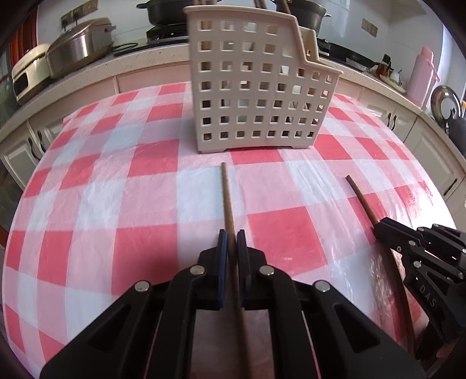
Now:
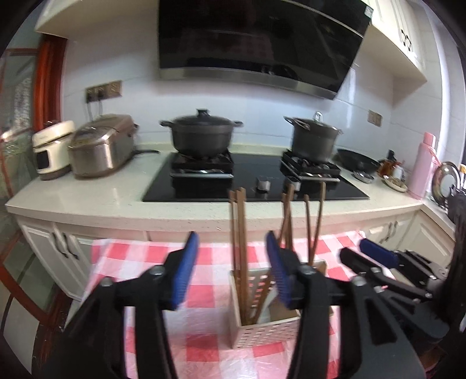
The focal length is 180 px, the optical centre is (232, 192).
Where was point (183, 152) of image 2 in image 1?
[160, 22]
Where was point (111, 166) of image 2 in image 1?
[86, 55]
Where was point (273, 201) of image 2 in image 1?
hidden
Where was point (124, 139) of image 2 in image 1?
[101, 34]
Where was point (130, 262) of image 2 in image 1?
[95, 112]
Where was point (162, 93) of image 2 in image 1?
out of view
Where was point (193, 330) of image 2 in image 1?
[148, 140]
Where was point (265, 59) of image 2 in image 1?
out of view
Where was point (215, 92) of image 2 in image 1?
out of view
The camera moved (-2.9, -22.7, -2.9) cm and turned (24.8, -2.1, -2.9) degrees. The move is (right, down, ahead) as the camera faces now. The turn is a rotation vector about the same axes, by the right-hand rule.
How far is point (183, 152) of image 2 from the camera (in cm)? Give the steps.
Same point in image 1: (160, 22)
Lens distortion: too large to triangulate
Depth by eye ≈ 58.3 cm
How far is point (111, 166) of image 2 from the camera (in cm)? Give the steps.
Same point in image 1: (86, 55)
Lens distortion: too large to triangulate
Depth by eye ≈ 56.1 cm
